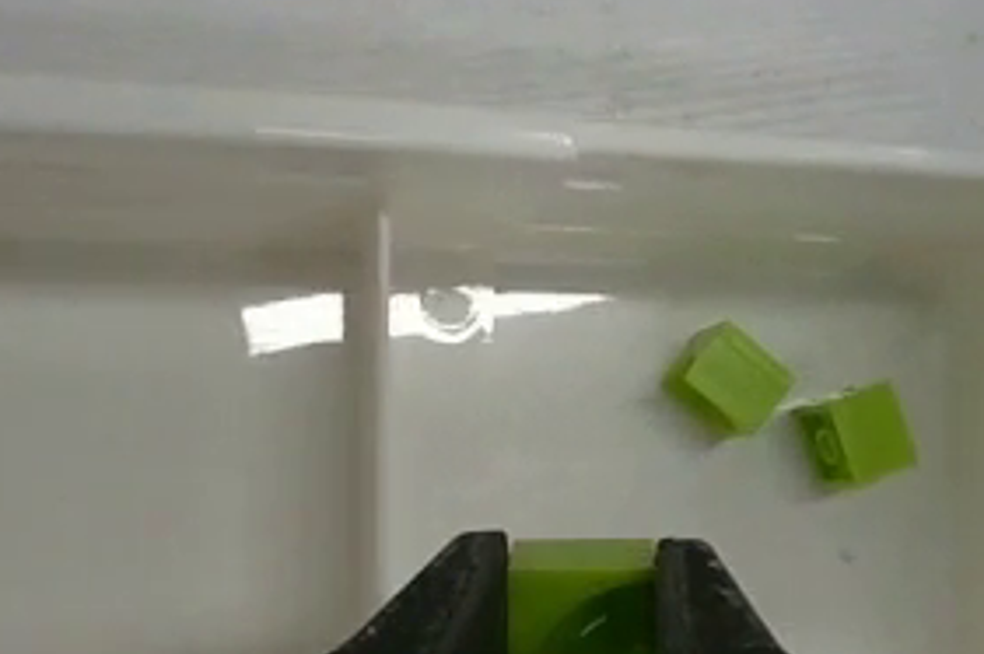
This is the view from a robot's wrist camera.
The square lime brick seen at [852, 431] is fixed. To meet it, should the lime green lego seen at [583, 592] go farther from the camera or closer to the camera? Reply with one of those two words. -> farther
Which direction, right or left, gets the lime green lego seen at [583, 592] over to the square lime brick seen at [852, 431]? -> right
The gripper's maximum opening is 0.7 cm. Is the square lime brick seen at [852, 431] too wide to go between the fingers? Return a boolean. -> true
If you start at the square lime brick seen at [852, 431] and move toward the lime green lego seen at [583, 592] in the picture, do you go down or up? -> down
